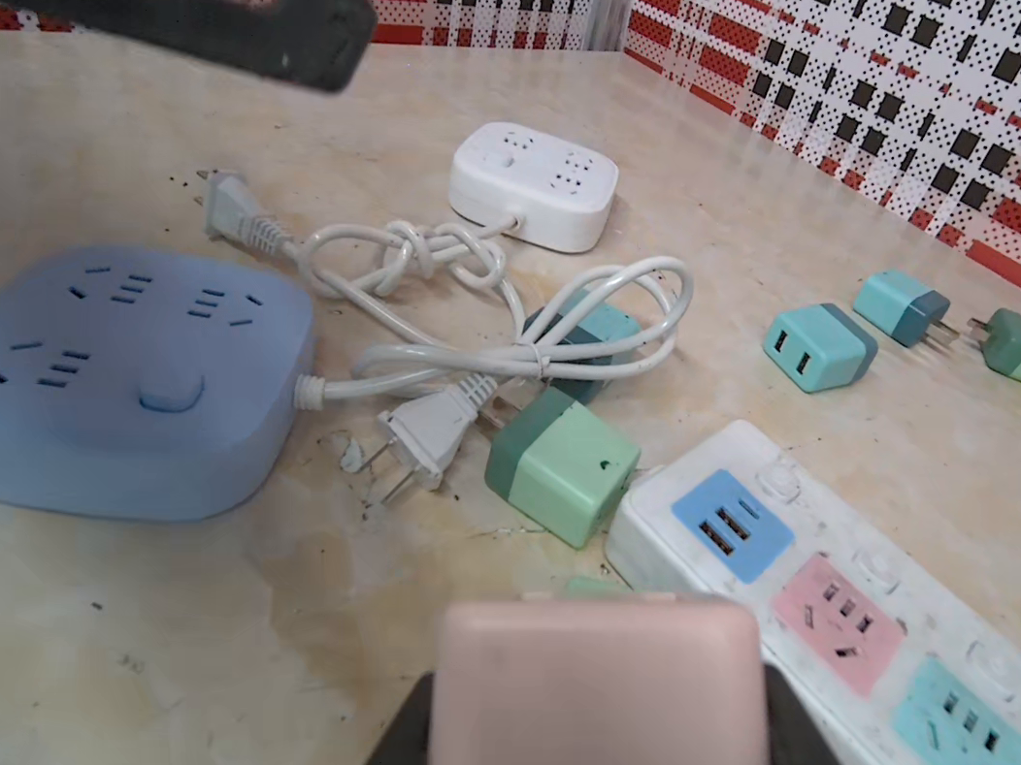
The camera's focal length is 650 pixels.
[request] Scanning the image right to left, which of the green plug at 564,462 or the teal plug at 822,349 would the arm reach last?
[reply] The green plug.
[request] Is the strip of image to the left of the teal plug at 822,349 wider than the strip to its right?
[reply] Yes.
